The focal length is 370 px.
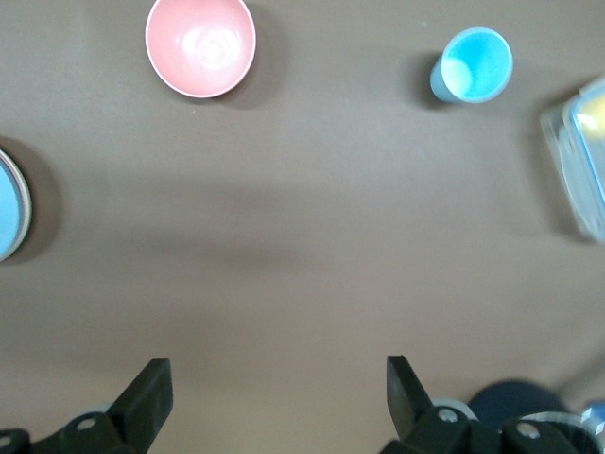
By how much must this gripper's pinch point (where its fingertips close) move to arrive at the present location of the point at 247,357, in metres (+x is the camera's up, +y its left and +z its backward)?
(-0.144, 0.080, -0.414)

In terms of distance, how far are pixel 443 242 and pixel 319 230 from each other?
181 mm

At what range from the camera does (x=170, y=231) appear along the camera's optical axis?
1.784ft

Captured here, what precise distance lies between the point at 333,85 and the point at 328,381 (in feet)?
1.457

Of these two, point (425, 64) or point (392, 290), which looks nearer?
point (425, 64)

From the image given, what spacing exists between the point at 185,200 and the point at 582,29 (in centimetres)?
57.3

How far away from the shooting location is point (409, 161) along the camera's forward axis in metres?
0.506

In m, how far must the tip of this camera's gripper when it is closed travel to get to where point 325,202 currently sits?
0.374

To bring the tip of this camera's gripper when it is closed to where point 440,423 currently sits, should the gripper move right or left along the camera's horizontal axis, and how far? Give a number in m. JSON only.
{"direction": "right", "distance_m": 0.048}

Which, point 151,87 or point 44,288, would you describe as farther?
point 44,288

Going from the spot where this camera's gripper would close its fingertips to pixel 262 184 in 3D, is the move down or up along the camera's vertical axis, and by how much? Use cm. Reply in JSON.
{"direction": "up", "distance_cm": 12.2}

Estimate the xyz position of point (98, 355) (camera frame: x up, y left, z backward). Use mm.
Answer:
(-207, 336, -591)

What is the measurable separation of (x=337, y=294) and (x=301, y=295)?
55 millimetres

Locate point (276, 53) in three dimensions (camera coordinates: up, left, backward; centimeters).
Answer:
(23.4, 3.8, -48.8)

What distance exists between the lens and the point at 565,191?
504 mm

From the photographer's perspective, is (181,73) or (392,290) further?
(392,290)

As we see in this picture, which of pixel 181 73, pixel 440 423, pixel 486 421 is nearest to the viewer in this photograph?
pixel 440 423

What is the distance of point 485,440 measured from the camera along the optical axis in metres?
0.100

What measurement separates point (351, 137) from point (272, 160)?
113 millimetres

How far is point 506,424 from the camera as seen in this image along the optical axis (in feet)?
0.328

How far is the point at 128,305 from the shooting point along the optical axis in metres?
0.571

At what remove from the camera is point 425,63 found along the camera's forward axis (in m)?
0.481

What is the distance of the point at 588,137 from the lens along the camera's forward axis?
0.427 m

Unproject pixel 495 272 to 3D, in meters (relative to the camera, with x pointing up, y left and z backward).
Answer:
(-0.065, -0.278, -0.530)

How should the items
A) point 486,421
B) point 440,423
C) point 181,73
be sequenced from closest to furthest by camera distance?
point 440,423, point 181,73, point 486,421

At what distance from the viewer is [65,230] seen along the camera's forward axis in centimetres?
55.2

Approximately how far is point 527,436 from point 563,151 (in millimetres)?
463
